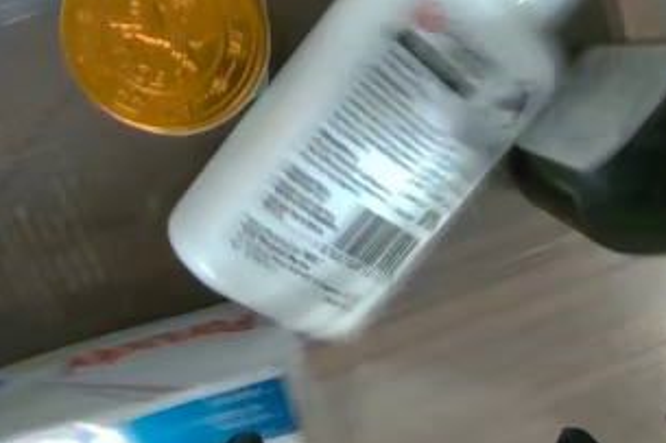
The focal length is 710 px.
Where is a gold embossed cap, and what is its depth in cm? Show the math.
Pixel: (164, 27)
Edge pixels: (66, 58), (263, 9)
Size in pixels = √((263 − 66)² + (58 − 9)²) = 203 px
Real size ≈ 4.0 cm
Depth = focal length × real size / size in pixels = 710 × 4.0 / 203 = 14.0 cm
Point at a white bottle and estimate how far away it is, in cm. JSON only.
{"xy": [411, 86], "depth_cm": 16.7}
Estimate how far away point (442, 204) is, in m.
0.17
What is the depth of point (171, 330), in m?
0.18
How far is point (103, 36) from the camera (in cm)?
13.9
